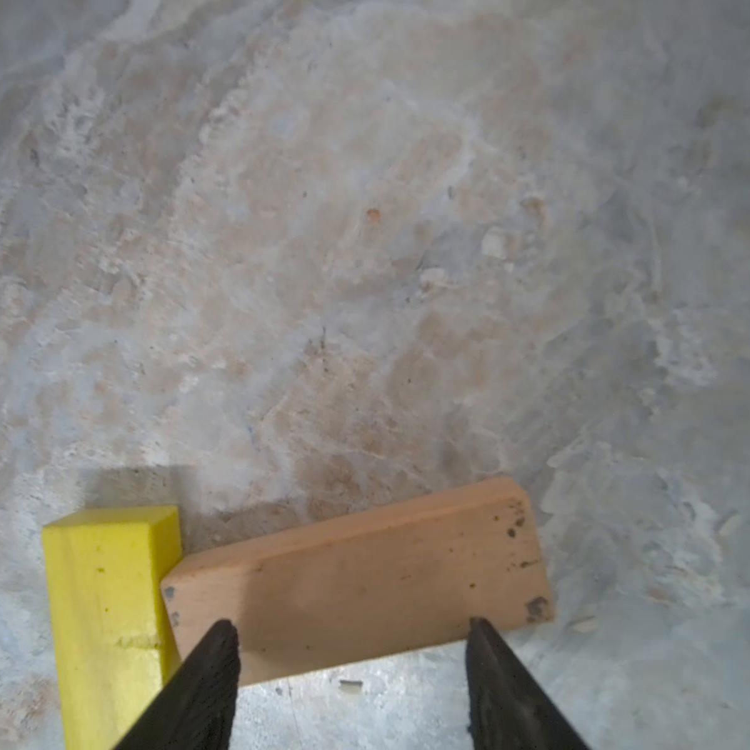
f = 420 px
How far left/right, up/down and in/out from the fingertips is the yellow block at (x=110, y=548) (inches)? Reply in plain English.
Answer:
Estimate: 2.3 in to the left, 0.4 in up and 0.6 in forward.
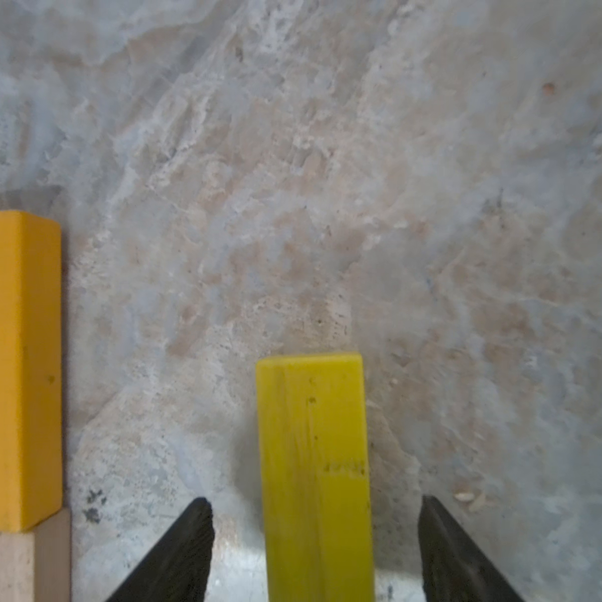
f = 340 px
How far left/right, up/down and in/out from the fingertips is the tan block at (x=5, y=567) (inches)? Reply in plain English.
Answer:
Estimate: 3.9 in to the left, 1.0 in down and 0.0 in back.
